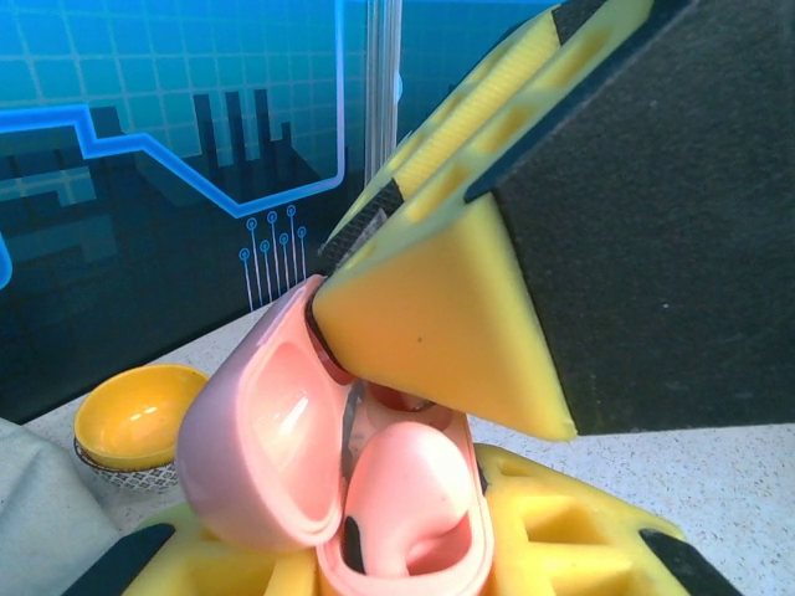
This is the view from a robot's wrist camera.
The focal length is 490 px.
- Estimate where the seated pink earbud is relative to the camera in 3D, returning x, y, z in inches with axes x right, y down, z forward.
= (0.1, 0.8, 2.0)
